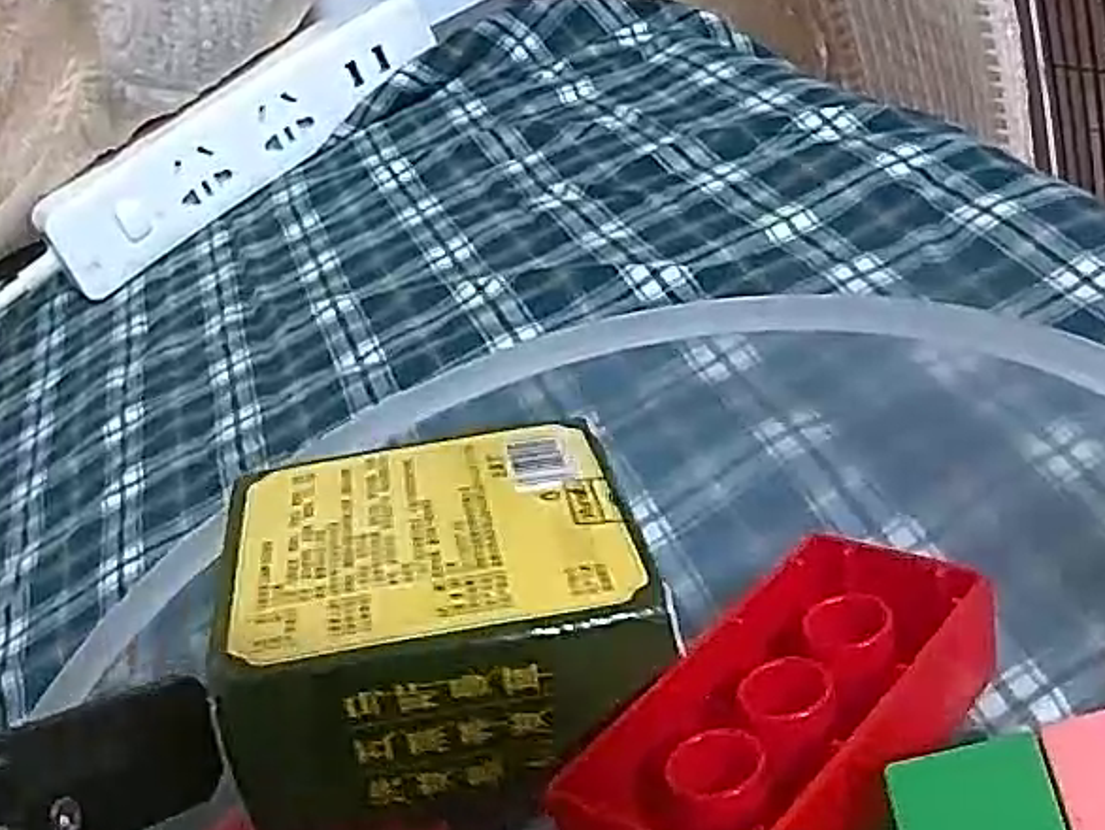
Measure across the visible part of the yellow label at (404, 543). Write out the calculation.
Actual span: about 5.9 cm
Edges: (233, 574), (617, 506)
Apparent span = sqrt((617 - 233)^2 + (574 - 506)^2) = 390 px
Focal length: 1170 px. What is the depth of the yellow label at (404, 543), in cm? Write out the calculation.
Distance = focal length * actual span / apparent span = 1170 * 5.9 / 390 = 17.7 cm
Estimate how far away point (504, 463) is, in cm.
19.1
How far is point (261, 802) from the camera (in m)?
0.158
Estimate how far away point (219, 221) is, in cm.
44.6
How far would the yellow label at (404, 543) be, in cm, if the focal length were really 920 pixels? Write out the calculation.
Distance = focal length * actual span / apparent span = 920 * 5.9 / 390 = 13.9 cm
